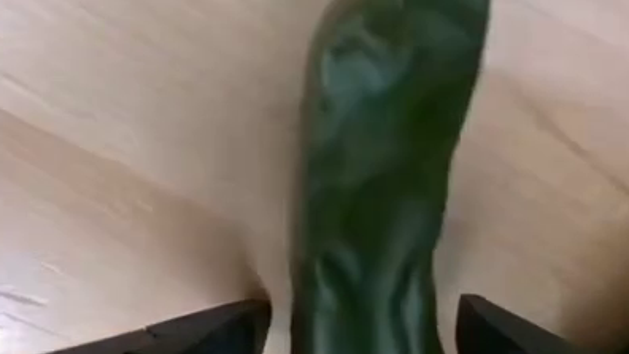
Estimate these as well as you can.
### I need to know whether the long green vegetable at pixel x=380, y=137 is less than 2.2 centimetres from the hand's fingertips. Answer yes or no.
No.

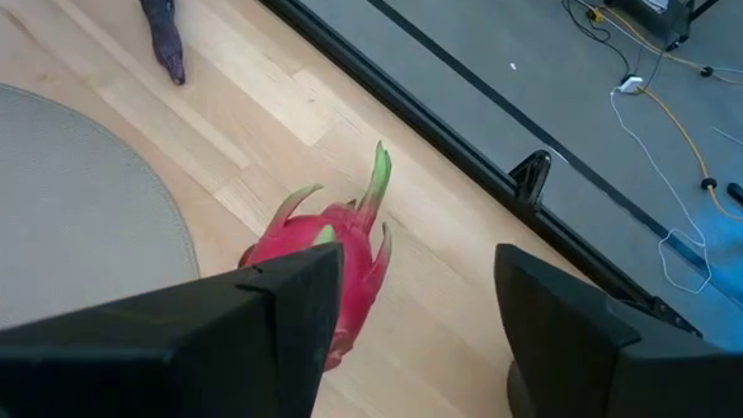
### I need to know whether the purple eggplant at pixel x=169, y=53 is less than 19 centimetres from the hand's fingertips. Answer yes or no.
No.

